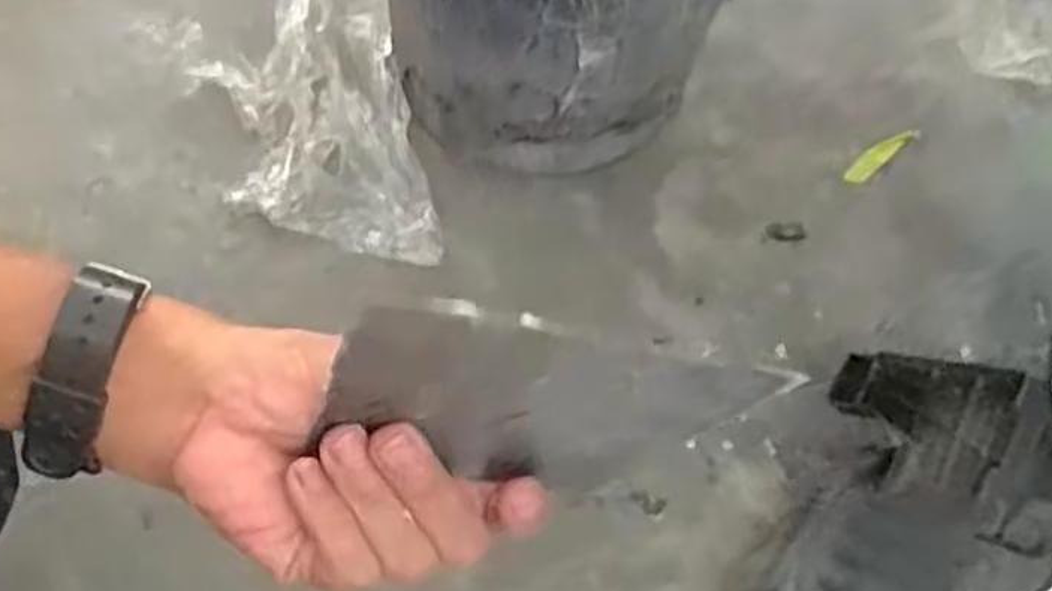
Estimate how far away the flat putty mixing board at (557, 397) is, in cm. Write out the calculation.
Edges: (345, 334), (744, 416)
Real size ~ 12.7 cm
Size in pixels = sqrt((744 - 345)**2 + (416 - 334)**2) = 407 px
Focal length ~ 1000 px
Depth = focal length * real size / size in pixels = 1000 * 12.7 / 407 = 31.2 cm
